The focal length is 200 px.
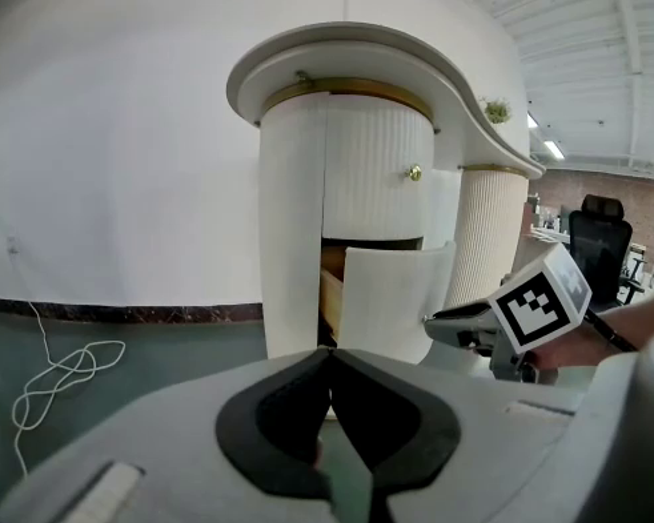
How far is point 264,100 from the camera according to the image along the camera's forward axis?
0.322 metres

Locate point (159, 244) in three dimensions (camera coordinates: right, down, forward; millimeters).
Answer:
(-669, -65, 670)

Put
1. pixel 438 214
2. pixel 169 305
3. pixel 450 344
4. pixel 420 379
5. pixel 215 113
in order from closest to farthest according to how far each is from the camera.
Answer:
pixel 420 379, pixel 450 344, pixel 215 113, pixel 169 305, pixel 438 214

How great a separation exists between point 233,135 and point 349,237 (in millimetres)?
671

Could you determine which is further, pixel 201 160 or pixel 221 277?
pixel 221 277

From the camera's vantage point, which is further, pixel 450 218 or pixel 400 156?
pixel 450 218

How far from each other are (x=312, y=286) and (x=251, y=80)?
36.6cm

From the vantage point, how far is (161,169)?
1.960 feet

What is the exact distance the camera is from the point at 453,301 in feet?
2.777

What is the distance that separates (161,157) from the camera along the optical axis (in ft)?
1.916

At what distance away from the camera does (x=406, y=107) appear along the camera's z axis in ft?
0.865

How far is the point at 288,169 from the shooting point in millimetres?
312

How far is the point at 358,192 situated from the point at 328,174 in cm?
5.3

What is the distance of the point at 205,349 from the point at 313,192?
0.752 meters

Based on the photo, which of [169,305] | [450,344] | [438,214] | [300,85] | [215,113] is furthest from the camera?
[438,214]

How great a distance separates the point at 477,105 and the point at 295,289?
1.657ft

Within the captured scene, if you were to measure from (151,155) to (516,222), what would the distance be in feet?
4.835

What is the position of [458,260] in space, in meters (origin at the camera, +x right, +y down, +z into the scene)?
(0.584, -0.003, 0.800)

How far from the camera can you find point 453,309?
27.5cm

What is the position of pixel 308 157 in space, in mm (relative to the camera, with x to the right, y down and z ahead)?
(-29, -161, 290)

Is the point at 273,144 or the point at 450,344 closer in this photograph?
the point at 450,344

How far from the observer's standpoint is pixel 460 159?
24.39 inches

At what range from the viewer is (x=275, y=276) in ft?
1.273
